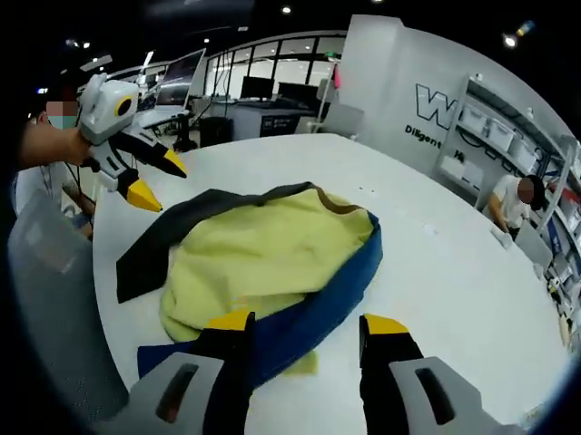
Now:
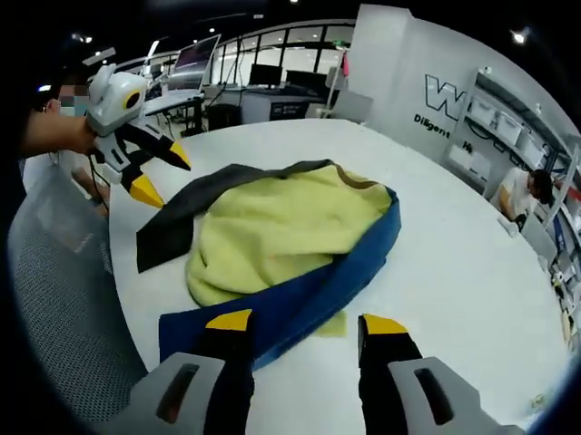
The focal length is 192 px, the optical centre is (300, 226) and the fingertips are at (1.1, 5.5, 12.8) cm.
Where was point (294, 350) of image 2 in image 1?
[268, 385]
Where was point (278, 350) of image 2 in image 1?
[257, 382]
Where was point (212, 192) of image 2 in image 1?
[187, 222]
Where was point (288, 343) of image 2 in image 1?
[263, 379]
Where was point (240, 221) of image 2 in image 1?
[212, 255]
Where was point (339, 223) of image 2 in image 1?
[314, 257]
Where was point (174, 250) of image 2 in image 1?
[151, 282]
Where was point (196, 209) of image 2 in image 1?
[171, 240]
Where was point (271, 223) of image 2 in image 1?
[245, 257]
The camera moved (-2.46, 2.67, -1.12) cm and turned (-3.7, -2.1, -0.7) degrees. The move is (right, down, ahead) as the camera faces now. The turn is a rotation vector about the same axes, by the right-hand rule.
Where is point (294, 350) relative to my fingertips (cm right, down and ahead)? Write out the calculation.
Match in image 1: (268, 385)
Lens distortion: too large to triangulate
Depth ≈ 14.8 cm
Right of the camera ≈ -0.6 cm
Down from the camera ≈ 11.3 cm
Offset = (right, down, depth) - fingertips = (-0.6, 11.3, 14.8) - (1.1, 5.5, 12.8) = (-1.7, 5.8, 2.0) cm
Between the fingers? no
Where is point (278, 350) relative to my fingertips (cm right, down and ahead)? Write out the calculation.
Match in image 1: (257, 382)
Lens distortion: too large to triangulate
Depth ≈ 14.0 cm
Right of the camera ≈ -2.0 cm
Down from the camera ≈ 10.7 cm
Offset = (right, down, depth) - fingertips = (-2.0, 10.7, 14.0) - (1.1, 5.5, 12.8) = (-3.1, 5.2, 1.2) cm
Between the fingers? no
